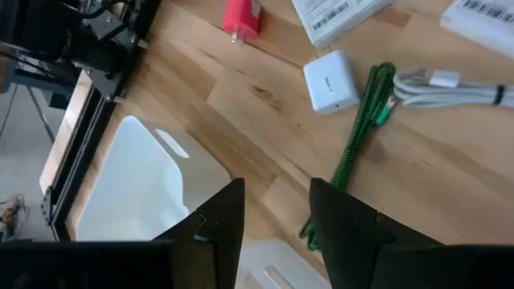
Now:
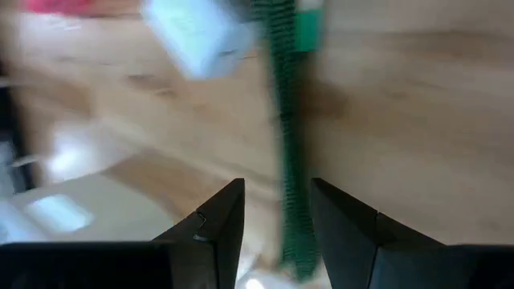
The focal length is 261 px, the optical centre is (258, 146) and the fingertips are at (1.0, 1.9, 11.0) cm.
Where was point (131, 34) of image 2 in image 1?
[273, 66]
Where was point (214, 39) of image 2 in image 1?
[337, 96]
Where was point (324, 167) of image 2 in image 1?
[355, 186]
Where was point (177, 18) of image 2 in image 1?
[323, 77]
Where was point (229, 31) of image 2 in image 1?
[349, 98]
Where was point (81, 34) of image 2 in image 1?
[238, 50]
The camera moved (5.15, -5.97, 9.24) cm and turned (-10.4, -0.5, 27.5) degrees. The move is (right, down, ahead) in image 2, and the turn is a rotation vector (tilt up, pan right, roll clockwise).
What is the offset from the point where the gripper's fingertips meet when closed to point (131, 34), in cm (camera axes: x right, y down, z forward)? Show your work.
Match in image 1: (273, 66)
Lens distortion: small
With the camera's turn undone = (273, 66) rotated by (10.4, 0.5, -27.5) degrees = (223, 14)
Disparity in x = 223 − 131 = 92 px
Pixels from centre = 223 − 258 = -35 px
Depth = (focal length × move right − pixels from centre × move ahead) / disparity = (261 × 5.15 − (-35) × 9.24) / 92 = (1344.15 − (-323.4)) / 92 = 1667.55 / 92 = 18.1 cm
Right of the camera ≈ -8.9 cm
Down from the camera ≈ -7.9 cm
From the fingertips = (right, down, depth) − fingertips = (-8.9, -7.9, 18.1) − (1.0, 1.9, 11.0) = (-9.9, -9.8, 7.1) cm
Between the fingers? no
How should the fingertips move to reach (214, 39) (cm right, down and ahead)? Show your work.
Match in image 1: (337, 96)
Lens distortion: small
With the camera's turn undone = (337, 96) rotated by (10.4, 0.5, -27.5) degrees = (299, 12)
Disparity in x = 299 − 214 = 85 px
Pixels from centre = 299 − 258 = 41 px
Depth = (focal length × move right − pixels from centre × move ahead) / disparity = (261 × 5.15 − 41 × 9.24) / 85 = (1344.15 − 378.84) / 85 = 965.31 / 85 = 11.4 cm
Right of the camera = (x − centre x) × depth / focal length = (214 − 258) × 11.4 / 261 = -1.9 cm
Down from the camera = (y − centre y) × depth / focal length = (39 − 146) × 11.4 / 261 = -4.7 cm
From the fingertips = (right, down, depth) − fingertips = (-1.9, -4.7, 11.4) − (1.0, 1.9, 11.0) = (-2.9, -6.6, 0.4) cm
Between the fingers? no
